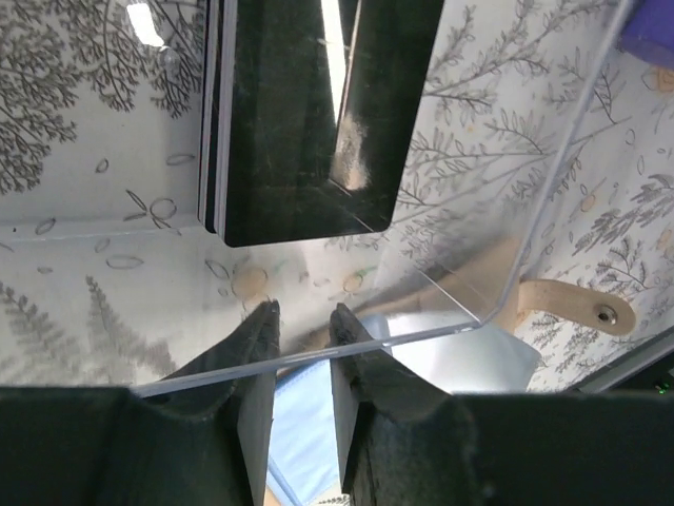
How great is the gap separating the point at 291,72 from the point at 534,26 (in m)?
0.094

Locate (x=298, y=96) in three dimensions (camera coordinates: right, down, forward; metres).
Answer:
(-0.010, -0.041, 0.119)

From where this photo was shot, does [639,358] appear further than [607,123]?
Yes

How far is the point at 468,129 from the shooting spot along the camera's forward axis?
0.165 metres

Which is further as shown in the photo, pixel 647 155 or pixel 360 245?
pixel 647 155

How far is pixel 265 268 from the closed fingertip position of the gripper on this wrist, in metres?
0.020

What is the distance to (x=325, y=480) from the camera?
0.716ft

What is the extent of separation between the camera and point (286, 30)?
10.9cm

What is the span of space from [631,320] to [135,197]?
212 mm

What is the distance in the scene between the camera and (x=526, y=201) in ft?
0.667

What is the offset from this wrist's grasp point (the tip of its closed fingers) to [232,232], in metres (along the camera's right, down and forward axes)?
(-0.019, -0.026, -0.018)

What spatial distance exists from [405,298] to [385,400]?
0.123 metres

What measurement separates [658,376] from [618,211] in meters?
0.226

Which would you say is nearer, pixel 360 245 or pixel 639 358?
pixel 360 245

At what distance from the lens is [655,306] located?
1.114 feet

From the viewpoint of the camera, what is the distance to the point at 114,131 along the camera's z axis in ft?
0.356

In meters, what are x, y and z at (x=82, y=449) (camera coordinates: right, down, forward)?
(-0.018, 0.014, 0.030)

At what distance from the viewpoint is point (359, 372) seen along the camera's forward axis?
0.089 m

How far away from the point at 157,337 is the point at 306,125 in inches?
3.26

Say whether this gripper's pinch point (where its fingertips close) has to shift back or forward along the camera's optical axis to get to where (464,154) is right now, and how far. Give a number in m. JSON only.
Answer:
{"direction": "forward", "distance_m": 0.022}

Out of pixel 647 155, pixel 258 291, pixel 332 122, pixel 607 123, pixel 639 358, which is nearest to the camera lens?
pixel 332 122

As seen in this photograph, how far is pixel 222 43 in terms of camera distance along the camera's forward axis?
0.350ft

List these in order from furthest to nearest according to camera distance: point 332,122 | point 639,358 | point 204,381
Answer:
point 639,358 → point 332,122 → point 204,381

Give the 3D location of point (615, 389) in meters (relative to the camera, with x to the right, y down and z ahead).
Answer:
(0.221, 0.109, 0.371)

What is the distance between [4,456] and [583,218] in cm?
25.2

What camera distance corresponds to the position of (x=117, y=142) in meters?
0.110

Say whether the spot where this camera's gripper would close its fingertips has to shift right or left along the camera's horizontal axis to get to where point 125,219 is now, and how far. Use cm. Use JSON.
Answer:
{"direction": "left", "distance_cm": 4.6}
